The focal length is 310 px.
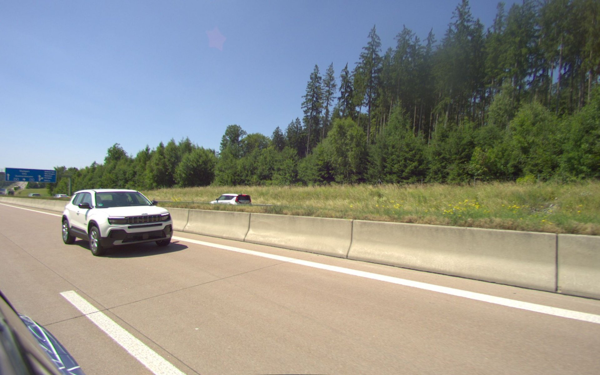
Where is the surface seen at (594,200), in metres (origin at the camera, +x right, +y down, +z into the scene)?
(20.49, 0.95, 21.34)

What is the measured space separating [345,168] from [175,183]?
155ft

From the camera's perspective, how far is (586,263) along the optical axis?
4370mm

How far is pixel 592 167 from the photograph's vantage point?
93.7 feet

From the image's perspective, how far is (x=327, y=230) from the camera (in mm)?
7281

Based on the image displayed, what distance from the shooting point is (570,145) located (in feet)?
97.6

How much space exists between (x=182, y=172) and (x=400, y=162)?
154ft

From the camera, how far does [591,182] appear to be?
2790 centimetres

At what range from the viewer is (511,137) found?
38610 millimetres

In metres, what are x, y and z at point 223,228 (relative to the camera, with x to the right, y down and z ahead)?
(-2.30, 1.30, 9.97)

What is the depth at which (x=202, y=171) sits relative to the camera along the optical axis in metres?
67.8

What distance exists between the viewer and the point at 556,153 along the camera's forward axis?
32345mm

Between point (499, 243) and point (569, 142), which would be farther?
point (569, 142)

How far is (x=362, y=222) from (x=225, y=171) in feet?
200

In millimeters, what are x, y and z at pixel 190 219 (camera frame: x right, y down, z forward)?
(-3832, 1162, 11366)

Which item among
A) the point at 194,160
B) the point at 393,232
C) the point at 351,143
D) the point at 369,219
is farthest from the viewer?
the point at 194,160

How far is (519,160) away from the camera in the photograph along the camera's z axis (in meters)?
34.7

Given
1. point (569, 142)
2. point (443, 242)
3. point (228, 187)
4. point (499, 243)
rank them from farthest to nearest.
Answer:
point (228, 187) > point (569, 142) > point (443, 242) > point (499, 243)

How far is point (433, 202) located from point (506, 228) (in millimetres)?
23983

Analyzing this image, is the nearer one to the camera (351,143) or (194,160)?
(351,143)

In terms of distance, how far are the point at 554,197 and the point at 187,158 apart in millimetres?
62396

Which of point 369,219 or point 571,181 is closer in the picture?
point 369,219

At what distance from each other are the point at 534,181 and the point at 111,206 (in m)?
34.0
